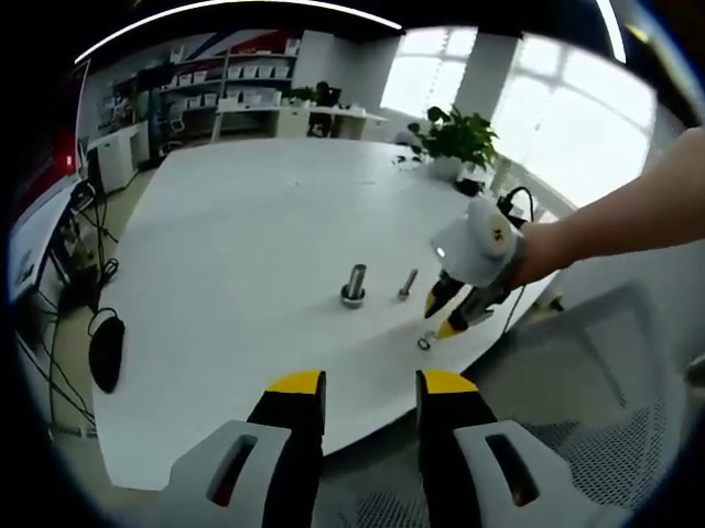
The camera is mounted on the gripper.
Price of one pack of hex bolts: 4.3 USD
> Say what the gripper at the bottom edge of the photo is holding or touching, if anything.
The gripper at the bottom edge is open and isn't holding anything.
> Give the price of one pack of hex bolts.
One pack of hex bolts costs 4.3 USD.
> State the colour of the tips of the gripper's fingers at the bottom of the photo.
The fingertips are yellow.
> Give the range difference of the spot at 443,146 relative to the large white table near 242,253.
526 millimeters
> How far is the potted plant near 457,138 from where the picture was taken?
849 millimeters
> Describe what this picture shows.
A wide-angle view from a gripper shows a white table with a few metal bolts and a small ring on it, a second yellow-tipped gripper held by a person's arm on the right, and shelves, a leafy plant and bright windows in the room beyond.
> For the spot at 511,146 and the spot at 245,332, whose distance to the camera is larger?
the spot at 511,146
